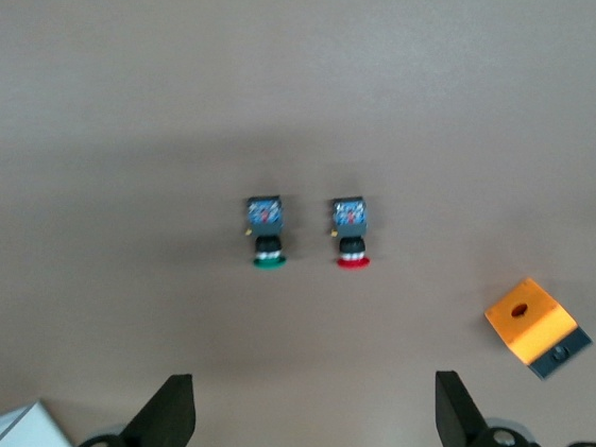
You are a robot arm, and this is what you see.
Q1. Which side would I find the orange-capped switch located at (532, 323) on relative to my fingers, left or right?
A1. Pretty sure it's right.

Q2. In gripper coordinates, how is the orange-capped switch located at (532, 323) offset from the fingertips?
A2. It's 22.2 centimetres to the right, 7.5 centimetres down and 27.5 centimetres forward.

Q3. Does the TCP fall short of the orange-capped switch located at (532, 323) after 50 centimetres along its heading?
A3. no

